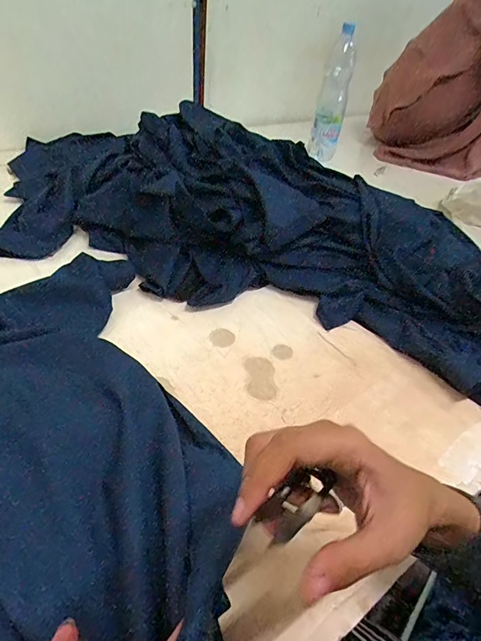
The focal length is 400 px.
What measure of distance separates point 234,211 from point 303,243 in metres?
0.126

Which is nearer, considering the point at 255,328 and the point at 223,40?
the point at 255,328

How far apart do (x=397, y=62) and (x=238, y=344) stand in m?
1.114

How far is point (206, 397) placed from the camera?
481 millimetres

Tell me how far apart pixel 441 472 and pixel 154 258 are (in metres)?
0.497

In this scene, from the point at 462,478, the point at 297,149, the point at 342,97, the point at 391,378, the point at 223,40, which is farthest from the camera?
the point at 223,40

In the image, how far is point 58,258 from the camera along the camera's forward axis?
0.671 metres

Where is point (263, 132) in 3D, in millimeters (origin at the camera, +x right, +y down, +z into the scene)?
(81, -650, 1382)

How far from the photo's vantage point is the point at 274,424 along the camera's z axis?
465mm

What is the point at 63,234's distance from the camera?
0.697 m

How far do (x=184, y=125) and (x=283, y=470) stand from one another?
2.676 feet

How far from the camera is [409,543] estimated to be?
212 millimetres

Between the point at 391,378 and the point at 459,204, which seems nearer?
the point at 391,378

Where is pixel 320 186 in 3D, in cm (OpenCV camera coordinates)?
(14.4, -24.2, 72.2)

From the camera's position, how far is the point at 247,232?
0.657 metres

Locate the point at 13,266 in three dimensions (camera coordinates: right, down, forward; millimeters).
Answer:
(-369, -88, 649)

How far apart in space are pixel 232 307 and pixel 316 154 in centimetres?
80.2

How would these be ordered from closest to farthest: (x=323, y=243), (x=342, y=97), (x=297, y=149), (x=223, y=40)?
(x=323, y=243), (x=297, y=149), (x=342, y=97), (x=223, y=40)

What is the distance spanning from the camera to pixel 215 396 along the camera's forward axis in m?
0.485

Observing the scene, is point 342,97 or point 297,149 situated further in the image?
point 342,97

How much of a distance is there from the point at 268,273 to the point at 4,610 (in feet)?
1.708

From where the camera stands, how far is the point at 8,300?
1.724ft

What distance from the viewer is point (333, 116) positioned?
111.3cm
